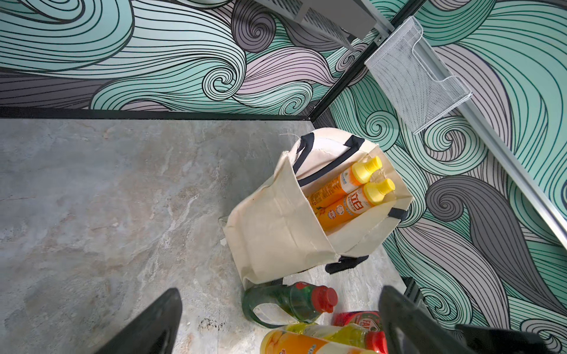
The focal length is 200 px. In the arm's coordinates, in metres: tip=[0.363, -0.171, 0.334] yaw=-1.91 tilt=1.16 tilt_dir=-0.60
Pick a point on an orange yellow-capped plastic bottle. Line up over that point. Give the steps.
Orange yellow-capped plastic bottle: at (355, 176)
Spot straight below the gripper: (176, 320)
Offset right in the picture: about 0.301 m
Offset up in the picture: about 0.274 m
Picture right, in the arm's axes = (cos(yaw), sin(yaw)) = (cos(-1.91), sin(-1.91)) = (-0.333, -0.943)
Picture up, in the arm's axes = (-sin(yaw), cos(yaw)) = (0.943, -0.333)
Move = offset right * picture right + offset up * picture up = 0.301 * (-0.333, -0.943) + 0.274 * (0.943, -0.333) = (0.158, -0.375) m
New position = tip + move = (0.363, -0.171) + (0.158, -0.375) = (0.521, -0.546) m
Distance to move = sqrt(0.158^2 + (-0.375)^2) = 0.407 m
Already lined up (within 0.02 m)? 0.407 >= 0.02, so no
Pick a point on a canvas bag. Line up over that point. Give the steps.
Canvas bag: at (278, 241)
Spot straight below the gripper: (176, 320)
Offset right in the picture: about 0.096 m
Offset up in the picture: about 0.091 m
Picture right, in the arm's axes = (cos(yaw), sin(yaw)) = (cos(-1.91), sin(-1.91)) = (-0.333, -0.943)
Picture up, in the arm's axes = (-sin(yaw), cos(yaw)) = (0.943, -0.333)
Move = offset right * picture right + offset up * picture up = 0.096 * (-0.333, -0.943) + 0.091 * (0.943, -0.333) = (0.054, -0.121) m
New position = tip + move = (0.363, -0.171) + (0.054, -0.121) = (0.417, -0.292) m
Distance to move = sqrt(0.054^2 + (-0.121)^2) = 0.133 m
Already lined up (within 0.02 m)? 0.133 >= 0.02, so no
